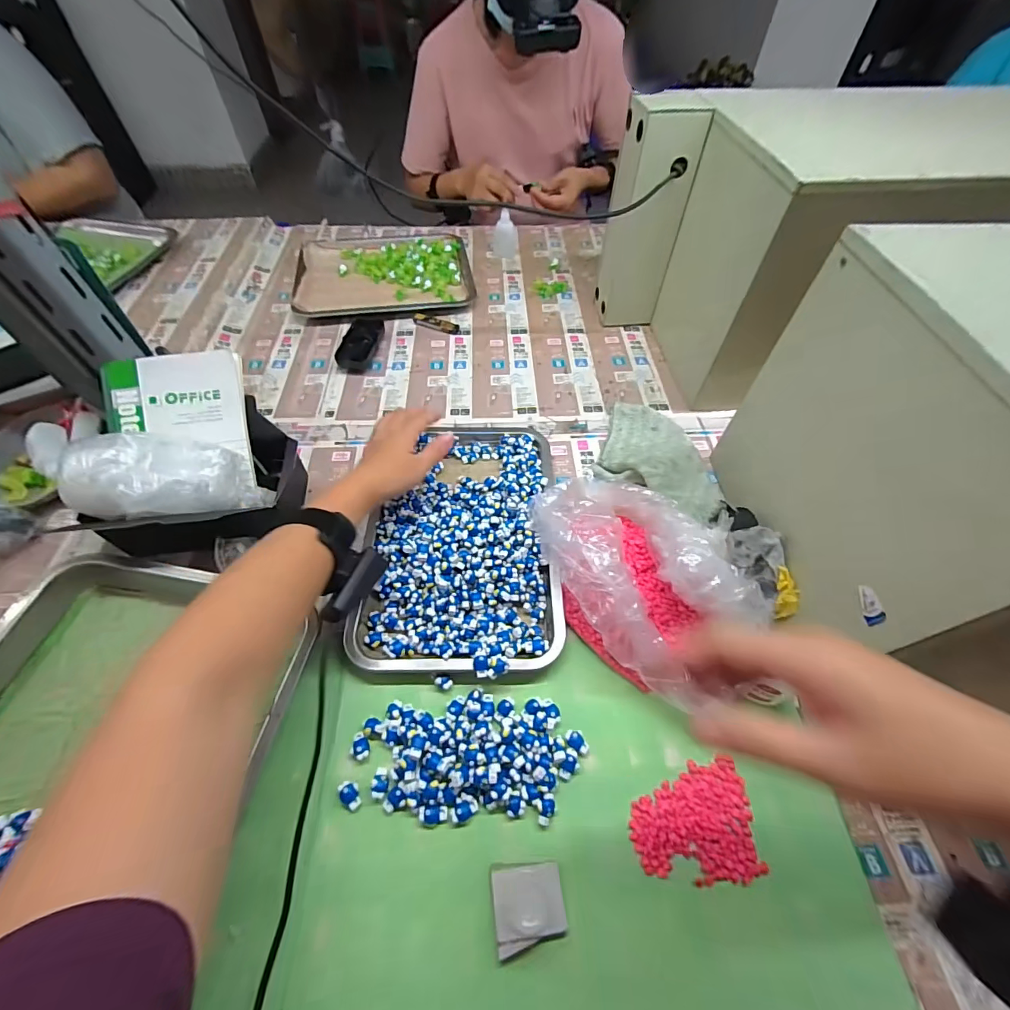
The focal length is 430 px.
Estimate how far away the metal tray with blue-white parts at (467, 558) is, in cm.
48.4
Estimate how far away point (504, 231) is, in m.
0.844
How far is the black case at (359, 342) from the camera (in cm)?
69.0
